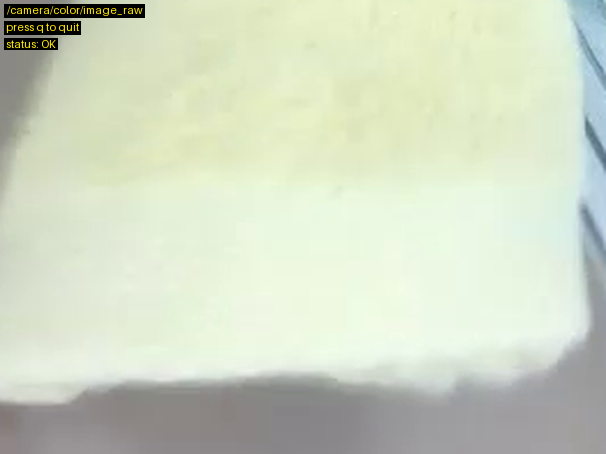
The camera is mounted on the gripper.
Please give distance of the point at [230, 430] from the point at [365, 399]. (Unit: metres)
approx. 0.049 m
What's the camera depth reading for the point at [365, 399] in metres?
approx. 0.296 m
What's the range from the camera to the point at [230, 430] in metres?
approx. 0.288 m
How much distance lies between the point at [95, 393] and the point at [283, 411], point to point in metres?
approx. 0.067 m
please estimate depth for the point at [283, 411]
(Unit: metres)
approx. 0.292 m
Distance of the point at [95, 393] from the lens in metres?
approx. 0.287 m
